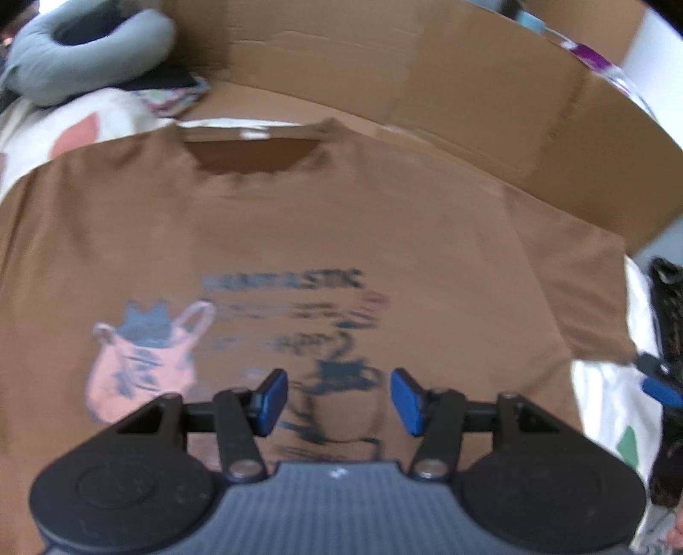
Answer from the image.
Q: Can you tell me whether the surface at (517,385) or the surface at (522,219) is closer to the camera?
A: The surface at (517,385)
Q: Estimate how far from the lens the surface at (472,344) is. (in centimeters)
A: Approx. 22.0cm
Q: From the camera's point of view, which is nearer: the surface at (386,132) or the surface at (408,79)?
A: The surface at (408,79)
Q: The surface at (169,272) and the surface at (408,79): distance? (in centimeters)
A: Approx. 36.7cm
Q: i need the depth for the surface at (169,272)
(in centimeters)
A: Approx. 21.2cm
